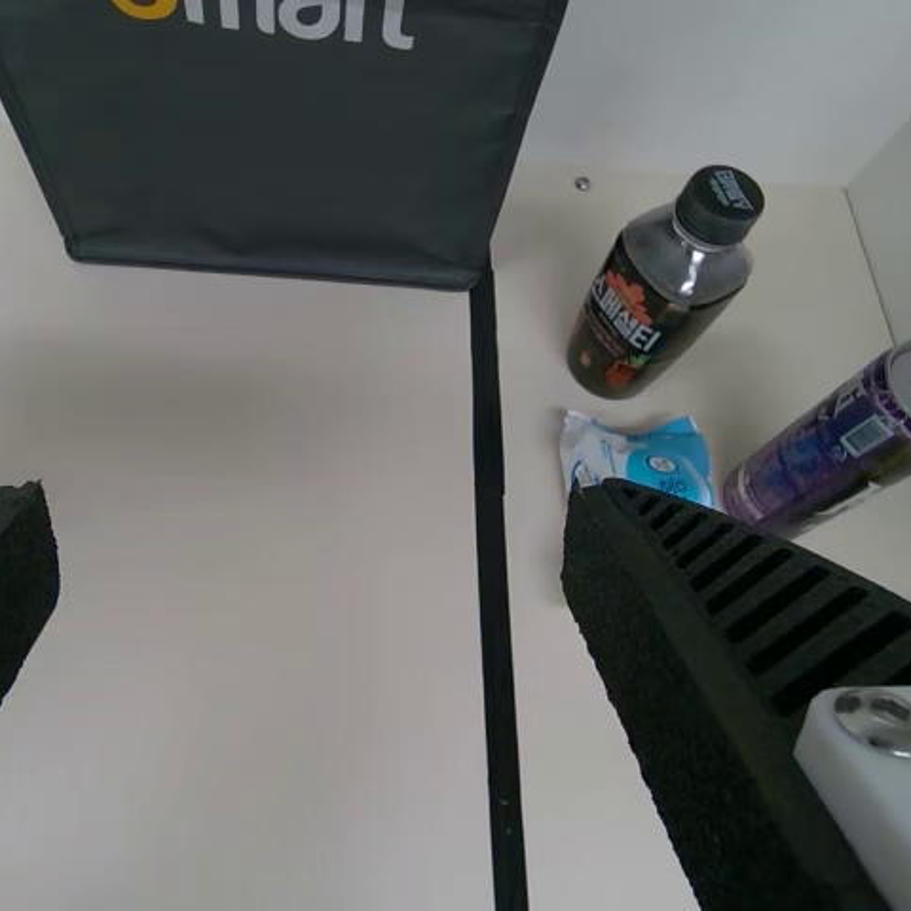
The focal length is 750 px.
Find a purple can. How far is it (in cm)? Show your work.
Location: (845, 446)
Edge pixels: (828, 395), (877, 489)
Span in pixels = sqrt((877 - 828)^2 + (489 - 395)^2) = 106 px
True span: about 5.6 cm
Distance = focal length * true span / span in pixels = 750 * 5.6 / 106 = 39.6 cm
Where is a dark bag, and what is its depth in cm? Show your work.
Location: (270, 171)
Edge pixels: (21, 146), (519, 146)
Span in pixels = 519 - 21 = 498 px
True span: about 28.7 cm
Distance = focal length * true span / span in pixels = 750 * 28.7 / 498 = 43.2 cm
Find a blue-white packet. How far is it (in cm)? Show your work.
Location: (640, 456)
Edge pixels: (561, 456), (711, 463)
Span in pixels = sqrt((711 - 561)^2 + (463 - 456)^2) = 150 px
True span: about 8.7 cm
Distance = focal length * true span / span in pixels = 750 * 8.7 / 150 = 43.5 cm
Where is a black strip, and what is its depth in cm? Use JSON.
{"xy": [490, 570], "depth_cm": 45.1}
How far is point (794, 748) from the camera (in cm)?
6.3
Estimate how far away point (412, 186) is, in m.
0.456
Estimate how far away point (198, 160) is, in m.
0.440
